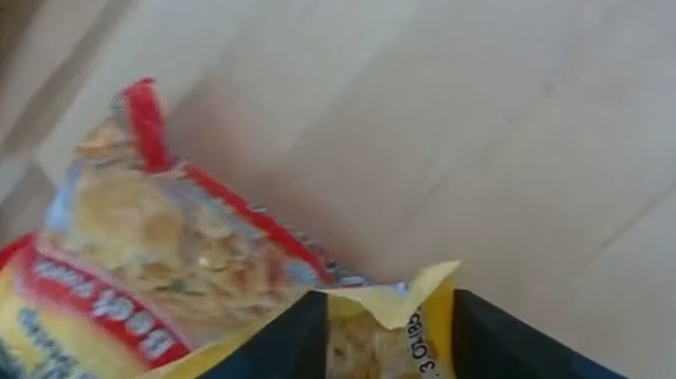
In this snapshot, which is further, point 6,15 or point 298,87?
point 6,15

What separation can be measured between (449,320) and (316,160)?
0.09m

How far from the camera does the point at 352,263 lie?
0.17 meters

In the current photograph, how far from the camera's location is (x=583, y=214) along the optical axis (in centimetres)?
14.0

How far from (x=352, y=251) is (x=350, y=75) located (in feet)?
0.20

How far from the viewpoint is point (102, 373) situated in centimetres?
13.1

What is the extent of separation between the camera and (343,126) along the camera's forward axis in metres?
0.17

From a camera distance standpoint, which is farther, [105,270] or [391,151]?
[391,151]

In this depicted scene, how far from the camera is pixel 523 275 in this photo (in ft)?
0.48

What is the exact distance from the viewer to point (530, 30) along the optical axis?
0.484ft

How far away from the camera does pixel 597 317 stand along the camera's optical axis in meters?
0.14

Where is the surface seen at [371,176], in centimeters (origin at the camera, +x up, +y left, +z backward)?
(0.4, -1.2, -16.5)

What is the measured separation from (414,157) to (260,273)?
0.211 ft

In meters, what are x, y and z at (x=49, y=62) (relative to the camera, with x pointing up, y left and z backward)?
(0.059, 0.134, -0.226)

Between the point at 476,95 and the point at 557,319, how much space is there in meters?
0.07

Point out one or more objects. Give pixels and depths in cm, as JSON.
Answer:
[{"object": "red-edged packet", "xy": [138, 238], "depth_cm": 13.5}]

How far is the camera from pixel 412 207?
0.522 feet
